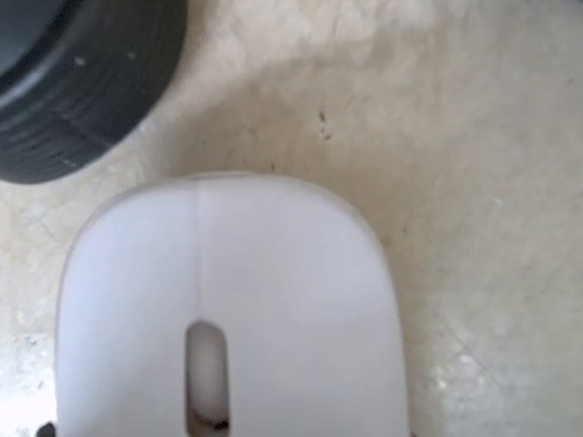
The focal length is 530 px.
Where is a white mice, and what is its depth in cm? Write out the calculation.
Location: (206, 426)
Edge pixels: (58, 415), (407, 415)
Span in the image = 407 - 58 = 349 px
Actual span ≈ 5.0 cm
Depth = focal length · actual span / span in the image = 530 · 5.0 / 349 = 7.6 cm
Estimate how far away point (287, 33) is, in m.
0.102
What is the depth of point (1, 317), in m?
0.118
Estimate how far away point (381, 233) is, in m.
0.103
